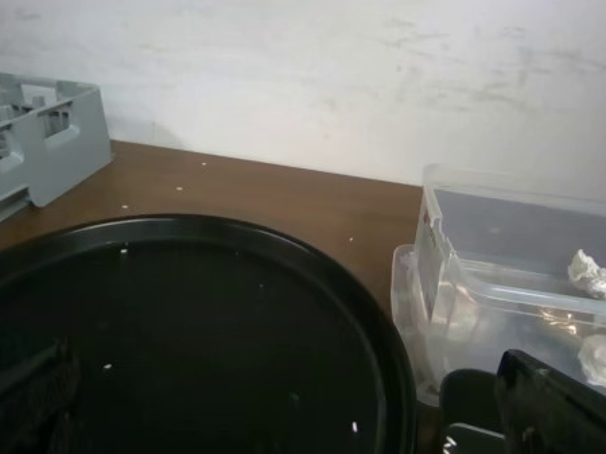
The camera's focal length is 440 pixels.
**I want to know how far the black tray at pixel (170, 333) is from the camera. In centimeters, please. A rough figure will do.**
34 cm.

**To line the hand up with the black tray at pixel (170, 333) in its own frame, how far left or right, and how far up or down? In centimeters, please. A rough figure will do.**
Left: 9 cm and down: 15 cm.

